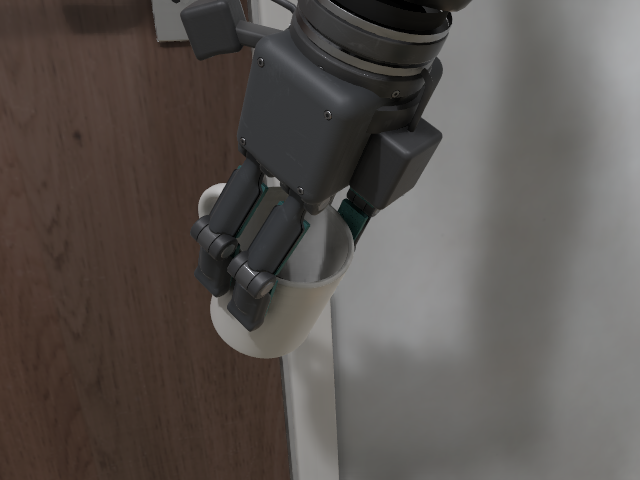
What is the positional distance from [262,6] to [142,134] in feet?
0.524

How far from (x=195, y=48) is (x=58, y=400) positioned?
1.497 ft

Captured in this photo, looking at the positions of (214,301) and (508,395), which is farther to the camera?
(508,395)

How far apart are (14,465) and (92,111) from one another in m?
0.395

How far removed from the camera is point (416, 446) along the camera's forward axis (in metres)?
0.677

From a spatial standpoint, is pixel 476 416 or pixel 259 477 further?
pixel 476 416

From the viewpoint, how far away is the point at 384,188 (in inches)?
9.07

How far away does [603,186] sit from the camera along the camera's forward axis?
2.001 ft

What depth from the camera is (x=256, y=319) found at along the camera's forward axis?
29.3 cm

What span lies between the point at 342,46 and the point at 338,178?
5.7 cm

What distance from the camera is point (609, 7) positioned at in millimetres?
539

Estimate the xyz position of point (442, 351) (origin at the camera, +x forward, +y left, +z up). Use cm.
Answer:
(63.6, -15.2, -13.8)

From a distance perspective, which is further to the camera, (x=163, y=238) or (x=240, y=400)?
(x=240, y=400)

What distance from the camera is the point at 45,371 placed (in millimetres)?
533

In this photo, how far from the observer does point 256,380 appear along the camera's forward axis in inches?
23.29

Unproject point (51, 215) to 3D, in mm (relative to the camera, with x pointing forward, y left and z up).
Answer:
(485, 253, 23)

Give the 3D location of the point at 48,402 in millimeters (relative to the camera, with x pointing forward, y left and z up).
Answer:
(544, 288, -172)

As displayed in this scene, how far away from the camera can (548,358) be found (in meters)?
0.678

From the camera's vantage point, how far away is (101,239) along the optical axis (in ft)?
1.647

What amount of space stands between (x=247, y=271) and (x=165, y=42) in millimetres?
294

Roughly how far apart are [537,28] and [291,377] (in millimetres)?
459

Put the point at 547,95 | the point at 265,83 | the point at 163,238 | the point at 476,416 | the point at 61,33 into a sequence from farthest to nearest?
the point at 476,416, the point at 547,95, the point at 163,238, the point at 61,33, the point at 265,83

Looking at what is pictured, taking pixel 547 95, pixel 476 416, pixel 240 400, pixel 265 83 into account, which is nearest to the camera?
pixel 265 83
